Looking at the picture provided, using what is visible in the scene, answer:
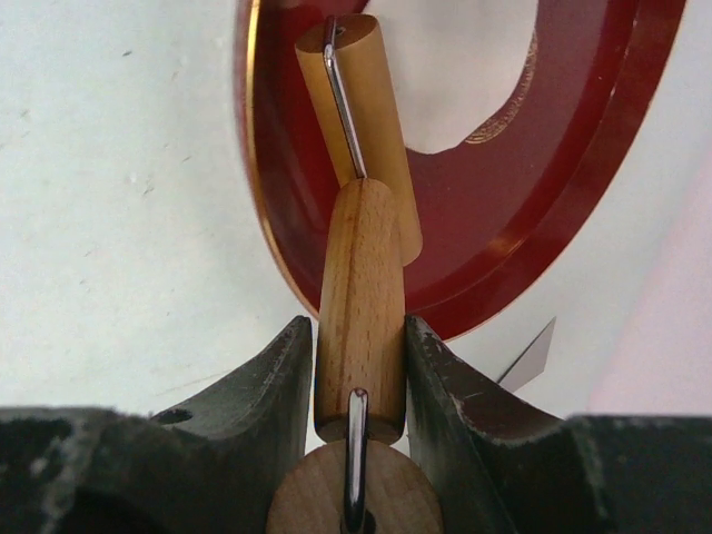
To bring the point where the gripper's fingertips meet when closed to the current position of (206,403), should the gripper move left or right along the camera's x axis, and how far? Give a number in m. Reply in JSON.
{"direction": "left", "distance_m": 0.025}

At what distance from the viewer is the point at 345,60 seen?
15.0 cm

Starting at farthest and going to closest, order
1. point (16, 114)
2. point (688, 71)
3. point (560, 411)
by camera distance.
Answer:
point (560, 411)
point (688, 71)
point (16, 114)

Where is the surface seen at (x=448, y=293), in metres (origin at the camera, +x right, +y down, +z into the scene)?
(0.059, 0.017, 0.306)

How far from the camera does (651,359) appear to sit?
63.8 centimetres

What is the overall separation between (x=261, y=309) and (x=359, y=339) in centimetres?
11.0

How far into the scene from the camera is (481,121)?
255 millimetres

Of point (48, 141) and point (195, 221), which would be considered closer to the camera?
point (48, 141)

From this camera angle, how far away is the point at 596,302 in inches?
21.09

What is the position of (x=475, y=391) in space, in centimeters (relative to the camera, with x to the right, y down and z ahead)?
(2.3, 2.4, 9.0)

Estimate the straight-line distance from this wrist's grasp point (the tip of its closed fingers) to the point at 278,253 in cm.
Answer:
4.5

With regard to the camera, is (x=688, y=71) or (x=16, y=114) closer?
(x=16, y=114)

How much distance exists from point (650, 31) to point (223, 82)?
283mm

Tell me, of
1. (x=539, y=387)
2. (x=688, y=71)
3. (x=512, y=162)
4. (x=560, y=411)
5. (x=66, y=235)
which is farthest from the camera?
(x=560, y=411)

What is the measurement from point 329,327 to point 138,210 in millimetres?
85

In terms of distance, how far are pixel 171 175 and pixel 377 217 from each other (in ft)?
0.242

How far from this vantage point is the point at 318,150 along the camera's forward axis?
0.199 m

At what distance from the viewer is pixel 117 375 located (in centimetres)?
19.0

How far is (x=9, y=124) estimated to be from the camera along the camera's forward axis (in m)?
0.132

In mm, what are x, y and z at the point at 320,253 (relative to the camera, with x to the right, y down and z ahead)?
(-16, -6, 223)

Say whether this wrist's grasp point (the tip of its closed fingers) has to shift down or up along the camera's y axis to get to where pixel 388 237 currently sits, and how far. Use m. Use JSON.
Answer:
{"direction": "up", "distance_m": 0.027}

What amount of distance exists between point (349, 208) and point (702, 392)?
642 millimetres

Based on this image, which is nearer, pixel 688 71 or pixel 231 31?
pixel 231 31

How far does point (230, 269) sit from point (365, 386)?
0.126m

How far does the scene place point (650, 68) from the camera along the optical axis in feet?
1.014

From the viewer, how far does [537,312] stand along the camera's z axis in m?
0.437

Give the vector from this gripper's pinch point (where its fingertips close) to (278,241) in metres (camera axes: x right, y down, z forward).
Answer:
(-0.029, -0.027, 0.035)
